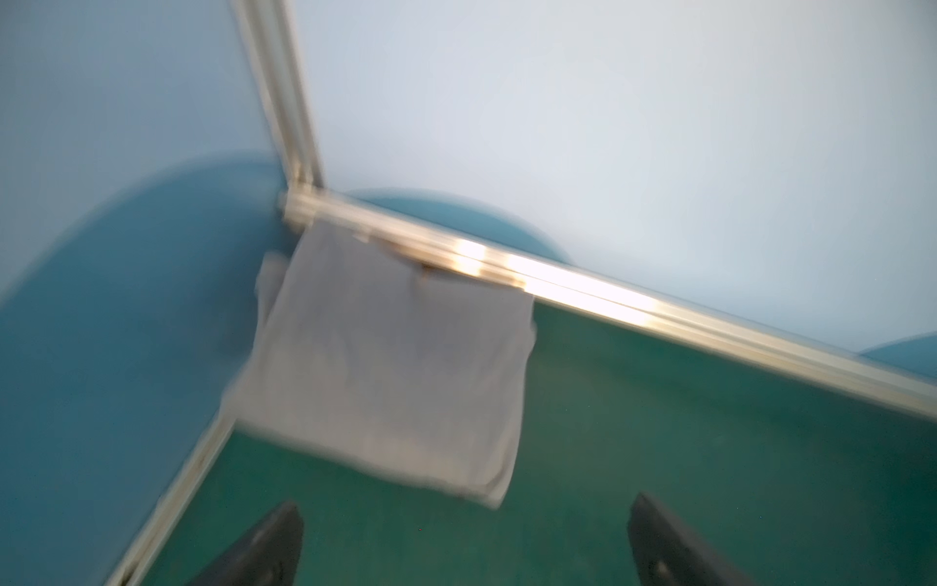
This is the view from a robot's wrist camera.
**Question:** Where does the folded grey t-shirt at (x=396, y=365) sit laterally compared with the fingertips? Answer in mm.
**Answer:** 61 mm to the left

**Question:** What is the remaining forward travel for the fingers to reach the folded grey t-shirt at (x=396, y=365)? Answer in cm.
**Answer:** approximately 19.6 cm

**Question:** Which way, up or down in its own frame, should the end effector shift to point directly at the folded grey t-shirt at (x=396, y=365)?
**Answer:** down

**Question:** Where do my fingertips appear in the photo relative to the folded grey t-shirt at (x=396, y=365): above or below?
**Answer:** below

